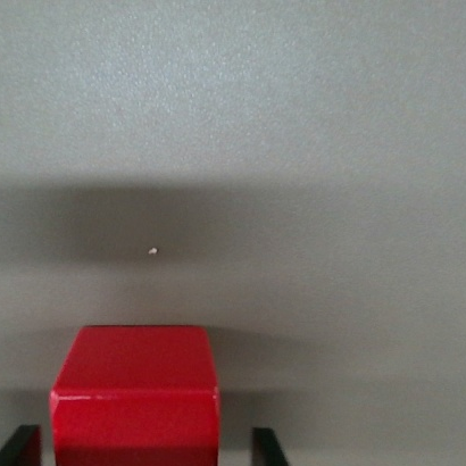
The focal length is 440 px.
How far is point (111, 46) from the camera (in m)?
0.14
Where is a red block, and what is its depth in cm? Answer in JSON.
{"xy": [133, 400], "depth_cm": 12.7}
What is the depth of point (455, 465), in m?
0.20
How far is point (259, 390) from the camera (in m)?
0.18
